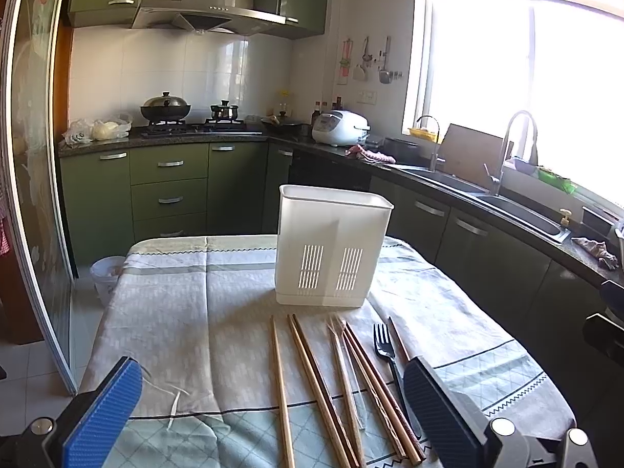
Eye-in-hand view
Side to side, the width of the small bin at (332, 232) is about 5 inches.
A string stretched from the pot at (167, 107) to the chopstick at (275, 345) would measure 69 inches.
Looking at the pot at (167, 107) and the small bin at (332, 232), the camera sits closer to the small bin.
